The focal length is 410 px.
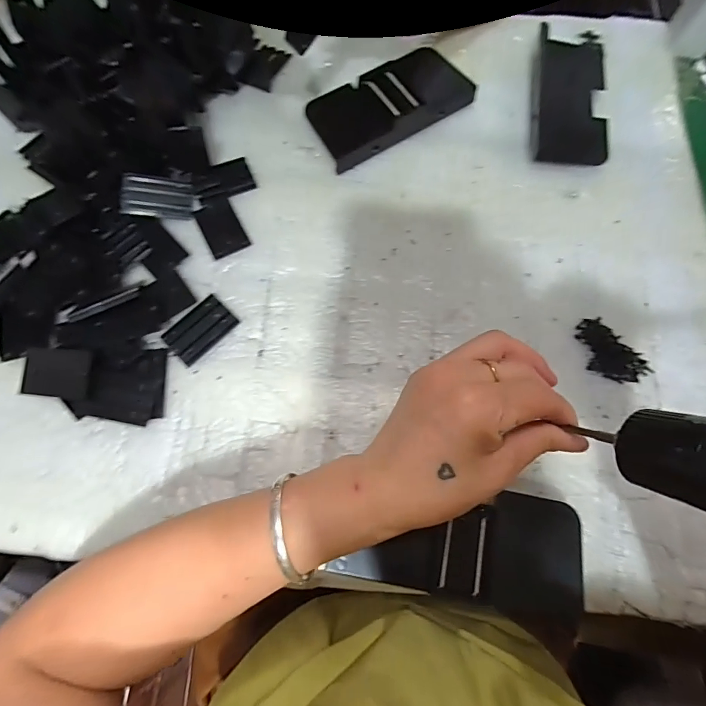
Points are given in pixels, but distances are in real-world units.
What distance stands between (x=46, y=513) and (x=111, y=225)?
0.747ft

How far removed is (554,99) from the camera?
1.298ft

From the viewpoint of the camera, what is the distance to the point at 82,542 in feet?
0.916

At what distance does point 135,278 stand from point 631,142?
47.5cm

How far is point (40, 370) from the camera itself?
0.997 feet

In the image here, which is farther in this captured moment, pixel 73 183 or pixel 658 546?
pixel 73 183

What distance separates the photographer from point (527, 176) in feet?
1.251

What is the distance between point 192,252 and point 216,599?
0.264 m

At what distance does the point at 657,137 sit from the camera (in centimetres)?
40.4

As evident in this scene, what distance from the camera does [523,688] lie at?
0.232 m

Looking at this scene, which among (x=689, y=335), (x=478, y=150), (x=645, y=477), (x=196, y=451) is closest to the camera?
(x=645, y=477)

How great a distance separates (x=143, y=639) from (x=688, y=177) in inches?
21.76

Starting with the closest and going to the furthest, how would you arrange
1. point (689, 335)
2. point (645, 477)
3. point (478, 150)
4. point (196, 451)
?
1. point (645, 477)
2. point (196, 451)
3. point (689, 335)
4. point (478, 150)

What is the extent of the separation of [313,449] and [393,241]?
19.1 cm

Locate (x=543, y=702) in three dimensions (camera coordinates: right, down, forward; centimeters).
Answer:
(10.4, 19.0, 22.1)

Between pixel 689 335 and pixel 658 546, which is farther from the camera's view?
pixel 689 335

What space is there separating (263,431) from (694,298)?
37.6 cm

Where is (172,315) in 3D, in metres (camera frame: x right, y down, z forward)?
(-0.145, -0.031, 0.328)

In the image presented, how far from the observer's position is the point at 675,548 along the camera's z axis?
0.941 ft

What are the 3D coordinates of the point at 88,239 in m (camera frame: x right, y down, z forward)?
(-0.217, -0.093, 0.333)

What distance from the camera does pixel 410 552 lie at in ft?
0.903

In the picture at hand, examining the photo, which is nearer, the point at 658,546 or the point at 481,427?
the point at 481,427

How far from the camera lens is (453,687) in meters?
0.227
